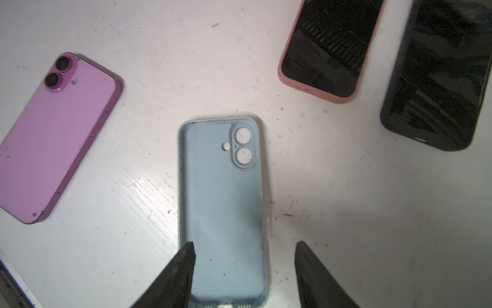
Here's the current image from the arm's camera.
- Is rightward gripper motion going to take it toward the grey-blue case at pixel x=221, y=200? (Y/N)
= N
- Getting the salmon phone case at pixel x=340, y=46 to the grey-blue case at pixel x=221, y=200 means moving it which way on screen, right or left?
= left
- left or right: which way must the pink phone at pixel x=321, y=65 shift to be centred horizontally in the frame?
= left
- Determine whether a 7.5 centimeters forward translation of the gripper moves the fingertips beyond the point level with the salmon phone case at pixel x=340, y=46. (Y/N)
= N
